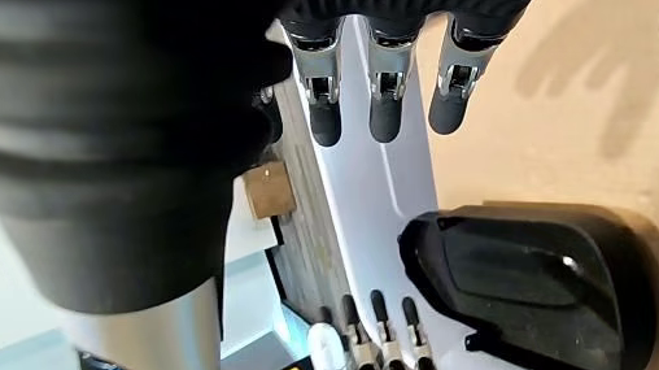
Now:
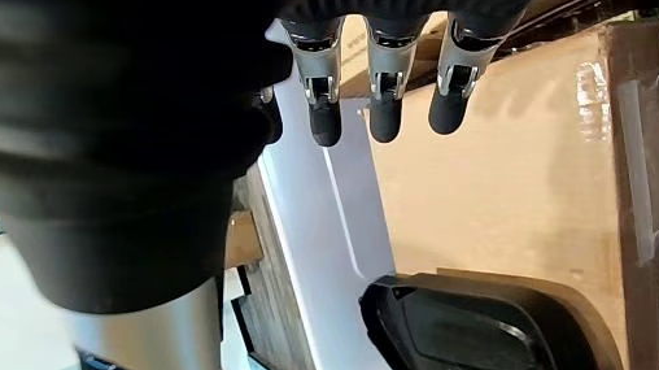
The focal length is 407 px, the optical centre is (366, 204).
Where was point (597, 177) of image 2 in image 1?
out of view
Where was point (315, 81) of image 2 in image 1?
on the gripper
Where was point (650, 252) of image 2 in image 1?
out of view
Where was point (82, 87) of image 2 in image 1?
on the gripper
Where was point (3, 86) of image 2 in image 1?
on the gripper
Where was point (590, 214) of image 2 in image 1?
out of view
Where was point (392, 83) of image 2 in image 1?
on the gripper
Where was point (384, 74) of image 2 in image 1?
on the gripper
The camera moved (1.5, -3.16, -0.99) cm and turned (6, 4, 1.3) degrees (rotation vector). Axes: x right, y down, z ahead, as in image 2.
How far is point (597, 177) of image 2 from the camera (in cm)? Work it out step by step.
In image 1: out of view, so can't triangulate
Estimated depth ≈ 27.9 cm
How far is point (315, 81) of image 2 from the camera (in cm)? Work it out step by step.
In image 1: it moves with the camera, so can't triangulate
Estimated depth ≈ 14.8 cm
